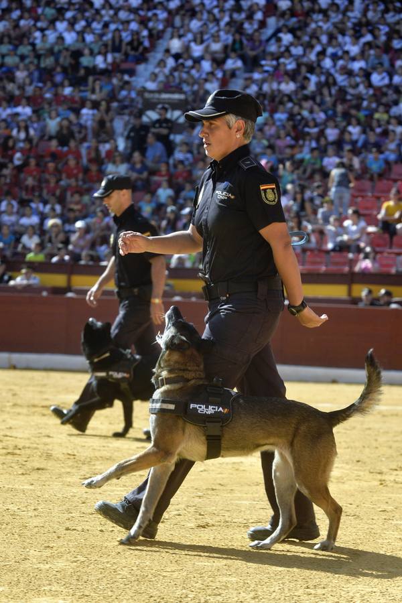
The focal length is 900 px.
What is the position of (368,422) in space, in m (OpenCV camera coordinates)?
(1.83, 1.32, 9.80)

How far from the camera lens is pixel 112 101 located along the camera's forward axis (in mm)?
22422

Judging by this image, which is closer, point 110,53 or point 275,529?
point 275,529

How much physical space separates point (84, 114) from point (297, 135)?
5.40 meters

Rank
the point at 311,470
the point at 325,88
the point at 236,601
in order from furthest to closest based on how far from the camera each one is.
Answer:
the point at 325,88 > the point at 311,470 > the point at 236,601

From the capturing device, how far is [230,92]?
416 cm

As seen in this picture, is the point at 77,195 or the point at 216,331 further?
the point at 77,195

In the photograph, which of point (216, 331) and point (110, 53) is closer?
point (216, 331)

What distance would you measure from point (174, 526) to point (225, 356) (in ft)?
3.47

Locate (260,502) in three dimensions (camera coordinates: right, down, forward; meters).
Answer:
(0.36, 1.22, 5.43)

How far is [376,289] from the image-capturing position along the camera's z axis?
50.4 ft

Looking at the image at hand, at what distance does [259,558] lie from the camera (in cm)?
409

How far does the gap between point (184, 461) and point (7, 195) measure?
1660cm

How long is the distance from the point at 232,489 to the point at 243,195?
2420 millimetres

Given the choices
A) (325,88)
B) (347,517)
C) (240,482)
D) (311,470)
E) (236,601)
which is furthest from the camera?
(325,88)

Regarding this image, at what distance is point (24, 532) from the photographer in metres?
4.27

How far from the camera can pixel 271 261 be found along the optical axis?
4184mm

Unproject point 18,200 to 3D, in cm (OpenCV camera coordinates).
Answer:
(-413, -228, 2027)

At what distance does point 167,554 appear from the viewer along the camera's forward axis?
4.03m

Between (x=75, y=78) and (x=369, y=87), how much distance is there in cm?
775

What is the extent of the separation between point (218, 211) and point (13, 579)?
1821 millimetres

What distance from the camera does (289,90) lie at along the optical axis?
20.7 meters

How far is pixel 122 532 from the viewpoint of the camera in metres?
4.48
